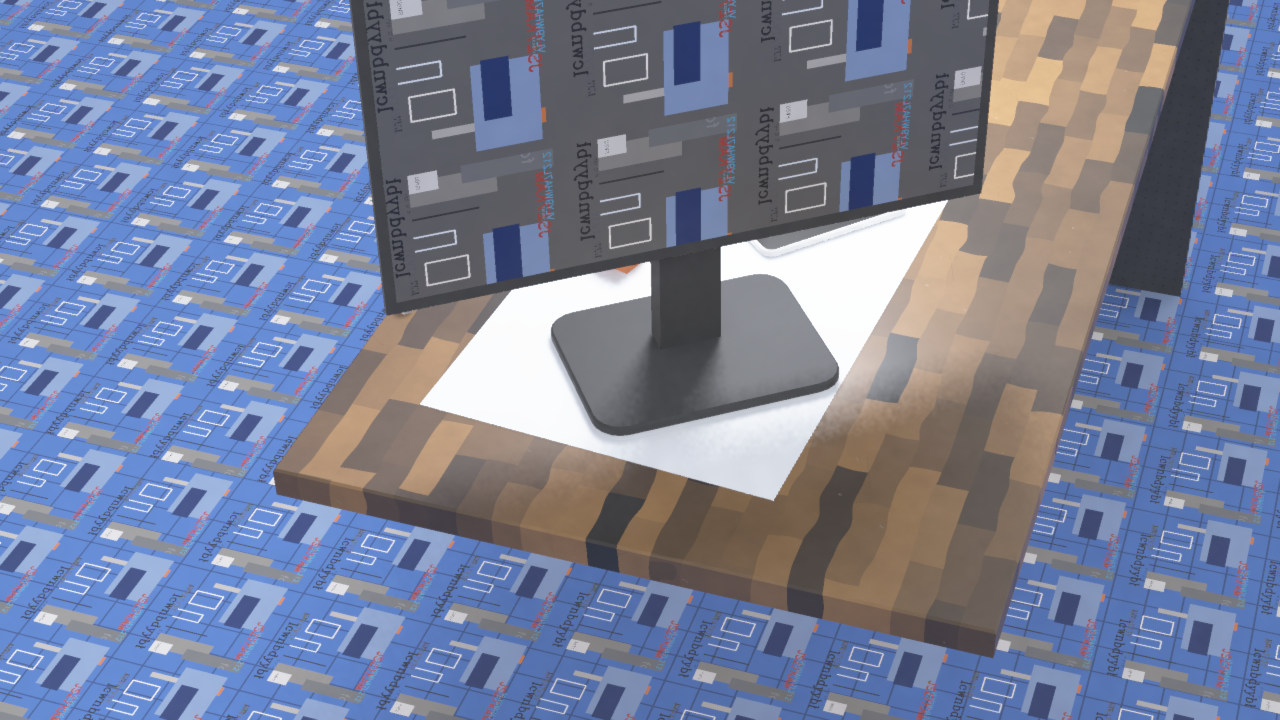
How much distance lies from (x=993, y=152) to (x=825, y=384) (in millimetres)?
414

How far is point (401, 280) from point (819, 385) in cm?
36.6

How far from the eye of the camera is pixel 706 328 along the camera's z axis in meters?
1.89

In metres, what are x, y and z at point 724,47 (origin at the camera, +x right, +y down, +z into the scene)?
(0.066, -0.244, 1.714)

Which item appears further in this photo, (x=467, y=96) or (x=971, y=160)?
(x=971, y=160)

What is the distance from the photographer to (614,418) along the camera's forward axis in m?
1.82

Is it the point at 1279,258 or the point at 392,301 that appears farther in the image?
the point at 1279,258

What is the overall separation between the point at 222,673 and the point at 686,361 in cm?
104.4

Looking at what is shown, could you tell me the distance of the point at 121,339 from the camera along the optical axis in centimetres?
321.3

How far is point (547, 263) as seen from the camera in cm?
178.5

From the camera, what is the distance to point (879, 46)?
1.76 m

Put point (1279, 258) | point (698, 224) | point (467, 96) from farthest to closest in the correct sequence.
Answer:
point (1279, 258) > point (698, 224) > point (467, 96)

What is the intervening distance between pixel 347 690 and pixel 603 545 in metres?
1.02

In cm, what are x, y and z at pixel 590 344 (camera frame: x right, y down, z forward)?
(-4.3, -1.3, 189.8)

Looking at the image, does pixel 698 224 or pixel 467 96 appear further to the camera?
pixel 698 224

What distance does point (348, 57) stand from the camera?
3.84 m

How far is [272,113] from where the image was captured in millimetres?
3701

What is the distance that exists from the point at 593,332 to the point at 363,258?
1.51 metres

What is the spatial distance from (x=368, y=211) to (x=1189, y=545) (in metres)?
1.39

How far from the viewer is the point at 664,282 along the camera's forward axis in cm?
184.8

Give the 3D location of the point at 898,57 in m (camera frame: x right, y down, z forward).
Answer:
(0.209, -0.245, 1.773)

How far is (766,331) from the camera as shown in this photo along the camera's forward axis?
1.91 m

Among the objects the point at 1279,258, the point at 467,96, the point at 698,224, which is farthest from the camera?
the point at 1279,258
